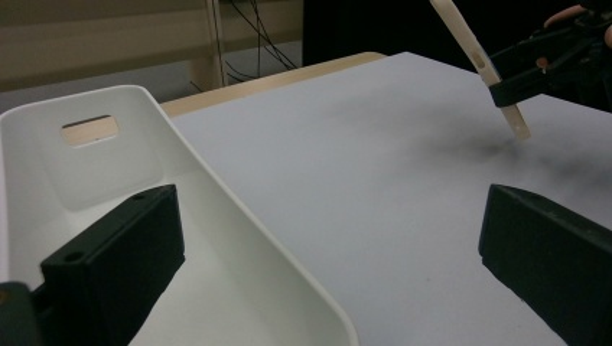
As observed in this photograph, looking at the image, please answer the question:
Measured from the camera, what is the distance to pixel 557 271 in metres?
0.068

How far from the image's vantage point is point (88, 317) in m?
0.057

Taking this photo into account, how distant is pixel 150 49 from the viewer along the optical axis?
4.836 ft

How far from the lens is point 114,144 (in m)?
0.268

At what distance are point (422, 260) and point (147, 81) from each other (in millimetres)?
2355

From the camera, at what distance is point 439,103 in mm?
475

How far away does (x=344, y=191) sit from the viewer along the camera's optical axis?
30.8 centimetres

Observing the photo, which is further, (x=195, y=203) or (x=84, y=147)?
(x=84, y=147)

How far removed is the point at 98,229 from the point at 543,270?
0.100m

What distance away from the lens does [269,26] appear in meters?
1.758

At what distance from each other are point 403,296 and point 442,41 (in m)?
1.200

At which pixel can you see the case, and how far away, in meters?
[478,61], 0.289 meters

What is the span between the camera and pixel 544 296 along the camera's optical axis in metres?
0.072

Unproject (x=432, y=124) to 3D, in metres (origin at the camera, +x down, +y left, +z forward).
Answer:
(-0.065, -0.174, 0.420)

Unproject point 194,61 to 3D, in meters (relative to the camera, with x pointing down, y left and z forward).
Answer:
(-0.700, 0.688, 1.954)

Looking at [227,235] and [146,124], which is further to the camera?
[146,124]

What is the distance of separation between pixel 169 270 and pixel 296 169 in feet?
0.826

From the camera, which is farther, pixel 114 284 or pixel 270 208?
pixel 270 208
